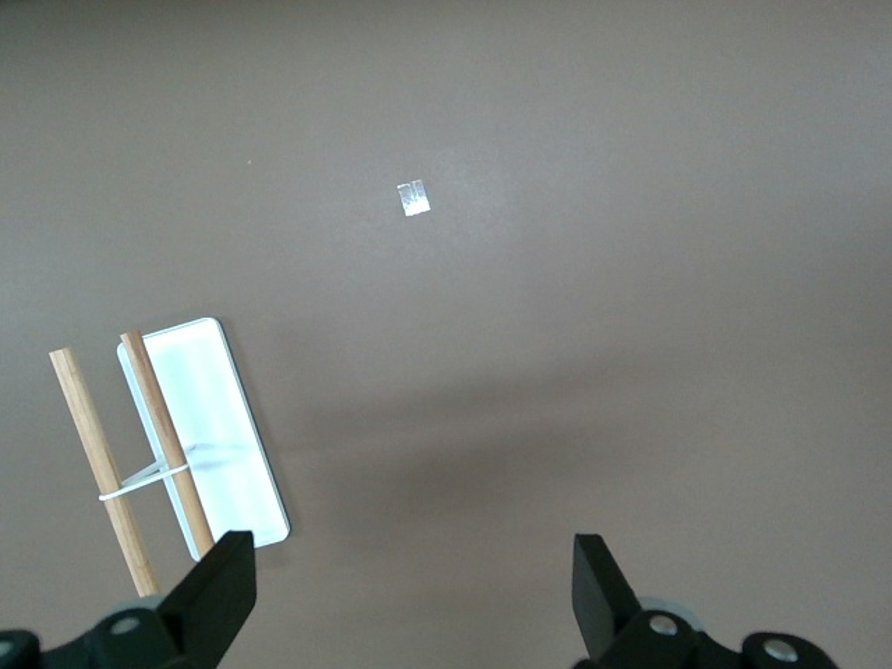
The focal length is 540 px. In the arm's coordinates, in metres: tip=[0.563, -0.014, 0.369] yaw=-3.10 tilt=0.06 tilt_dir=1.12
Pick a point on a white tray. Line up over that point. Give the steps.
White tray: pixel (211, 432)
Going straight down, the gripper lands at: (450, 351)
Offset right in the picture ≈ -0.238 m
Offset up in the picture ≈ -0.075 m
Picture right, in the arm's axes = (cos(yaw), sin(yaw)) = (cos(-3.10), sin(-3.10)) = (-0.999, -0.042)
Picture up, in the arm's axes = (-sin(yaw), cos(yaw)) = (0.042, -0.999)
Move = offset right × picture right + offset up × picture up = -0.238 × (-0.999, -0.042) + (-0.075) × (0.042, -0.999) = (0.235, 0.085) m
New position = tip + move = (0.563, -0.014) + (0.235, 0.085) = (0.798, 0.071) m
Length of the move = √(0.235² + 0.085²) = 0.250 m
Lined up before the move (within 0.02 m)? 0.250 ≥ 0.02, so no
